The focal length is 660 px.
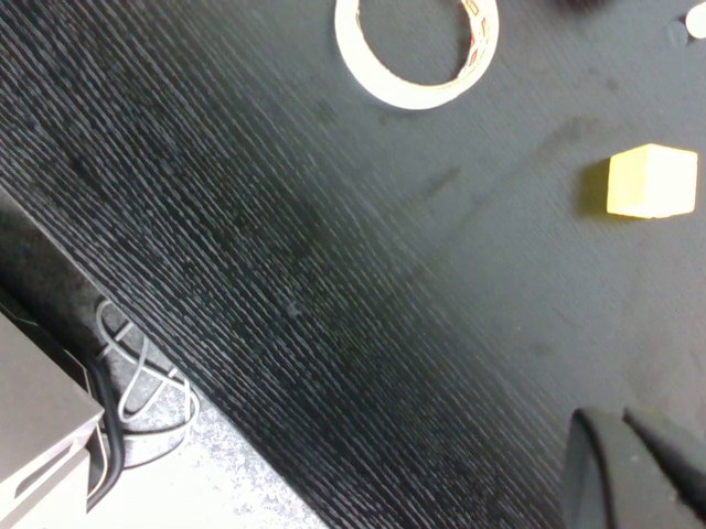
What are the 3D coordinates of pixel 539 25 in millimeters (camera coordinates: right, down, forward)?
(126, -158, 431)

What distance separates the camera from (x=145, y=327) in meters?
0.346

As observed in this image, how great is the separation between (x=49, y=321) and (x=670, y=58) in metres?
0.968

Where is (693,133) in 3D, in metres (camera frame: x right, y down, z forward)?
(0.242, -0.096, 0.466)

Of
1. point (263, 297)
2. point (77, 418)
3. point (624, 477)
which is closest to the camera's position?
point (624, 477)

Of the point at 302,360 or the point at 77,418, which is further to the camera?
the point at 77,418

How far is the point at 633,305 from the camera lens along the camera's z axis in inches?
17.53

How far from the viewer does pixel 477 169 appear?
412mm

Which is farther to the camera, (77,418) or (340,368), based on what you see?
(77,418)

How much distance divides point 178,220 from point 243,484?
0.906 metres

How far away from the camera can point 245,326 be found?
36.2 centimetres

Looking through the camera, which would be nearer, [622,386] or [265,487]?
[622,386]

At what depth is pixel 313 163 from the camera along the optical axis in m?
0.378

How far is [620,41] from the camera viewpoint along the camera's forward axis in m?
0.450

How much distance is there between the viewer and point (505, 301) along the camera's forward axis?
415mm

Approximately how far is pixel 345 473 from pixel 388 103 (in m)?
0.216

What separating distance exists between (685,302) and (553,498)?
0.534ft

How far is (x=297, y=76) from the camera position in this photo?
0.377 m

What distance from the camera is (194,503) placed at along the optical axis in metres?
1.145

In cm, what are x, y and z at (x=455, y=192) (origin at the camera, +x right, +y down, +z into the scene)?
(6.8, -4.9, 40.7)

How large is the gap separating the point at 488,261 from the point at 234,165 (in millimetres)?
165

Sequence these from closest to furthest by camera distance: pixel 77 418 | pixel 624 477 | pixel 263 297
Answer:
pixel 624 477, pixel 263 297, pixel 77 418

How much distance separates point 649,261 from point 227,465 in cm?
88.2
